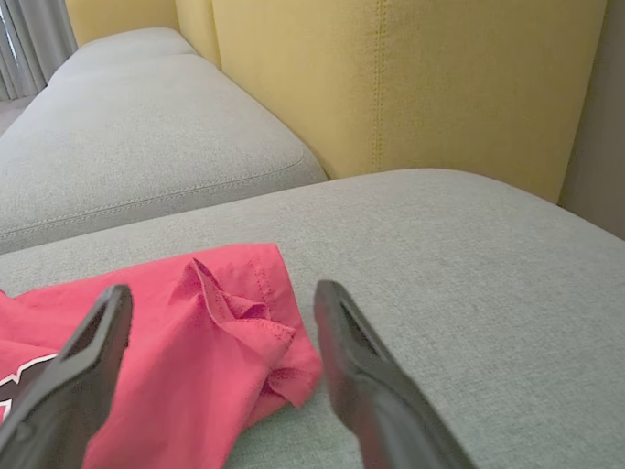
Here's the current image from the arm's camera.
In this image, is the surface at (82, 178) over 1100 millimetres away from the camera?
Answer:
No
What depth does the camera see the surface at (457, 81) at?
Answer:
Roughly 563 millimetres
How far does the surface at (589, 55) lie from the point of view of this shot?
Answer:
Roughly 608 millimetres
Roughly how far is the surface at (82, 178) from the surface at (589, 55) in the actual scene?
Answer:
Roughly 640 millimetres
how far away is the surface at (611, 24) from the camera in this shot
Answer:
Roughly 604 millimetres
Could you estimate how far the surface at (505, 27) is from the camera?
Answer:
Roughly 550 millimetres
